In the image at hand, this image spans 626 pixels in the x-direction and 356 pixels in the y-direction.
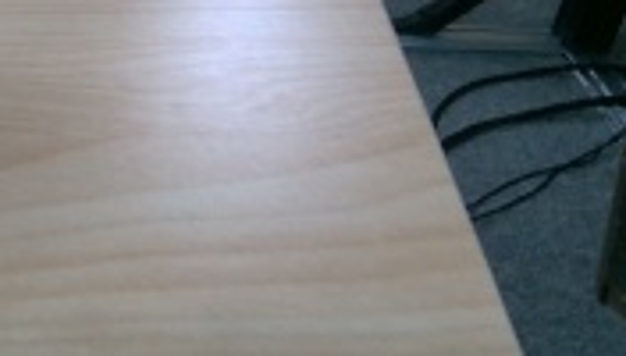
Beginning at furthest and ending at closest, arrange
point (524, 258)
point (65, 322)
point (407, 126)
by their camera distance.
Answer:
point (524, 258)
point (407, 126)
point (65, 322)

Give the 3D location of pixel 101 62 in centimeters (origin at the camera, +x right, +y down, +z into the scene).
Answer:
(-6.6, -3.6, 23.5)

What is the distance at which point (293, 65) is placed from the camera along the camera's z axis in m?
0.24

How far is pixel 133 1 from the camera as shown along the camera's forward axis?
26.4cm

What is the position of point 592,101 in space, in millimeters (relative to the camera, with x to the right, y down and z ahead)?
(461, -134, 1420)

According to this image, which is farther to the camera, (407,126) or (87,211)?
(407,126)

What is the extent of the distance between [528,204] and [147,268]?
112.4cm

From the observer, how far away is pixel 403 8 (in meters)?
1.59

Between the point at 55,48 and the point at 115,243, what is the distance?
88mm

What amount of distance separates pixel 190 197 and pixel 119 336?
0.04 metres

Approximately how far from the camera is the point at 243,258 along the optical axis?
0.18 metres

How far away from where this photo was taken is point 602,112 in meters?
1.44

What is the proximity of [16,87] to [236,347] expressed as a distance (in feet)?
0.36

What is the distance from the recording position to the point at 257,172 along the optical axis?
206 millimetres

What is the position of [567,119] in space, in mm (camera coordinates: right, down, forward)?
(418, -103, 1412)

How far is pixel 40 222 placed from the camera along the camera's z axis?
0.18 meters

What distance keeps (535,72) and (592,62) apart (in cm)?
12.6

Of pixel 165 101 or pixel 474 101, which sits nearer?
pixel 165 101

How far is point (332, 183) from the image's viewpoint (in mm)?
207

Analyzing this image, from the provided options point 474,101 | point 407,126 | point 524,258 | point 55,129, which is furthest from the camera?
point 474,101

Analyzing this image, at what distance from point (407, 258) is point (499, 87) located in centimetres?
130.6

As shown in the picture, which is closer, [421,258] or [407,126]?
[421,258]

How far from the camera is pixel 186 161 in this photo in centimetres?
20.5
